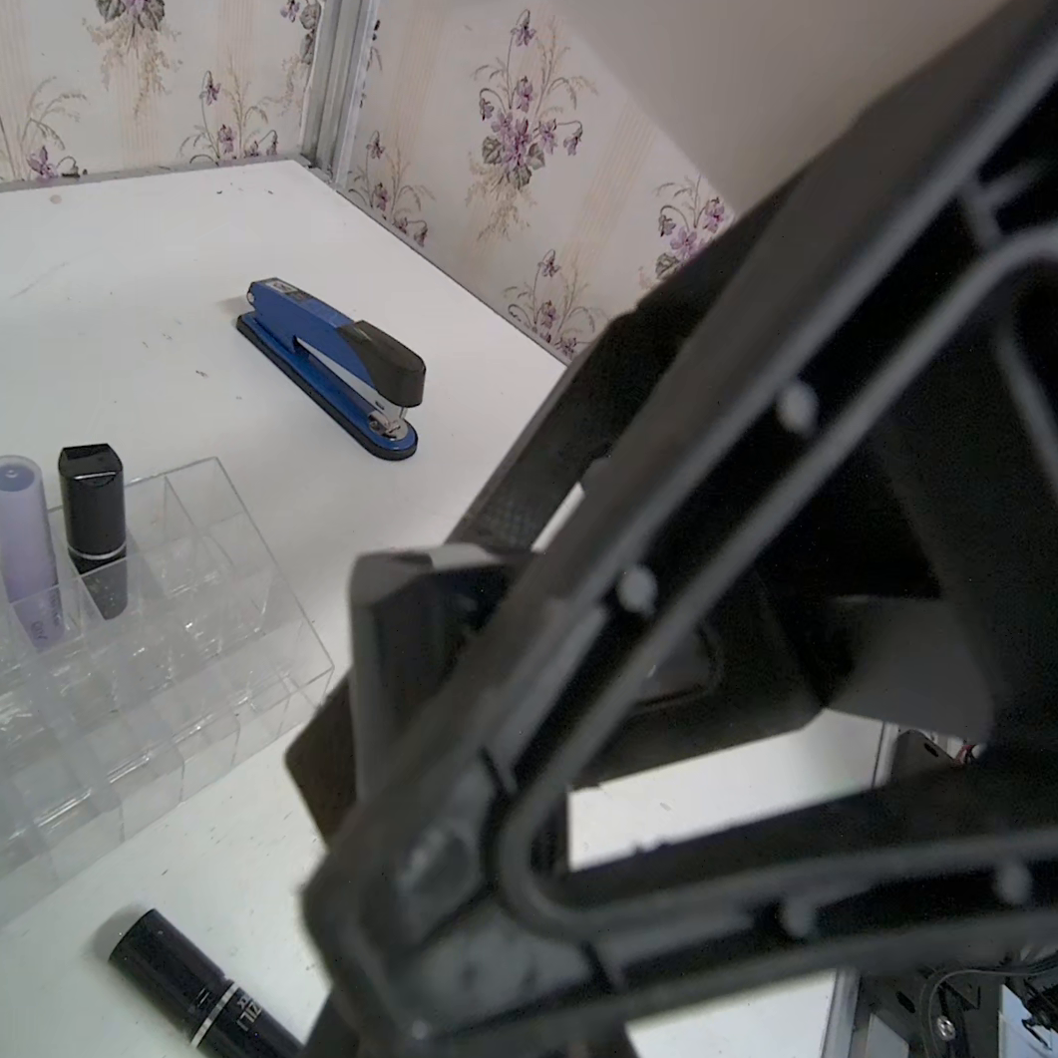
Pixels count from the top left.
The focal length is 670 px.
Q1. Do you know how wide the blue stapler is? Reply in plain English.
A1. The true width of the blue stapler is 6.6 centimetres.

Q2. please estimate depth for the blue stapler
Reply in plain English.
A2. The blue stapler sits 43.7 centimetres from the camera.

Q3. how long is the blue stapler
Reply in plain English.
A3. In real life, the blue stapler is about 13.5 centimetres long.

